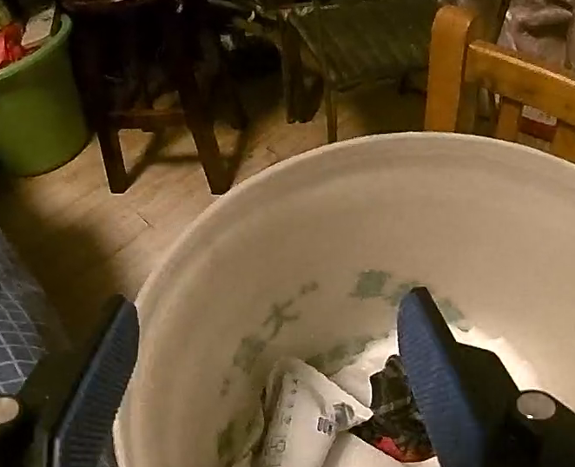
Of the point at x=334, y=226 and the point at x=373, y=327, the one with the larger depth is the point at x=373, y=327.
From the viewpoint of this photo, the point at x=73, y=140 is 1162 millimetres away.
The depth of the point at x=552, y=79 is 324 millimetres.
Out of the point at x=331, y=375 and the point at x=516, y=443, the one further from the camera is the point at x=331, y=375.
Along the camera's viewing axis, the point at x=331, y=194 is 267 millimetres out.
